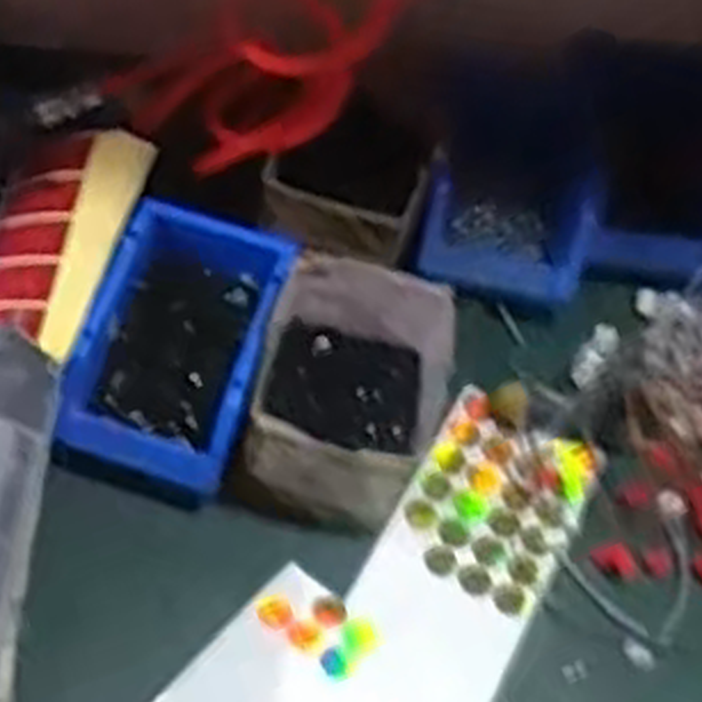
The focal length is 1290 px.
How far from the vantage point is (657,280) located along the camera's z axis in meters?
0.964

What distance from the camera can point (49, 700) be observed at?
748 millimetres

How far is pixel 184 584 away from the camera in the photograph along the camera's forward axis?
810 mm

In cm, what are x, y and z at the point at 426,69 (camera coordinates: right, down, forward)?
(5.8, -22.6, 105.1)

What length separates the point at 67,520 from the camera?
81.7 centimetres

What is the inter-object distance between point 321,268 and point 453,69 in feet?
0.898

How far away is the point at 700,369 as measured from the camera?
0.936m

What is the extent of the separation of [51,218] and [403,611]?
34.9 cm

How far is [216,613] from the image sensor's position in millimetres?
801

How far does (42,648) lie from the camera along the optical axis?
763mm

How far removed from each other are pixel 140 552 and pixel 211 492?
6.1 cm

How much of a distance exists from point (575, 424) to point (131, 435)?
1.009 ft

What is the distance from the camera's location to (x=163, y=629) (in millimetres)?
789

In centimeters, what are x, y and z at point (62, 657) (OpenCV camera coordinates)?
(-17.4, 18.6, 76.5)

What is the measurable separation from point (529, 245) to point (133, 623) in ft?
1.370

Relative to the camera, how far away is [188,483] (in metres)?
0.835

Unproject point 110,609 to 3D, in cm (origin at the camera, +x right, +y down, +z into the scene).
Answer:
(-14.9, 16.1, 79.0)

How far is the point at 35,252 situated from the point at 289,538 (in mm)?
256
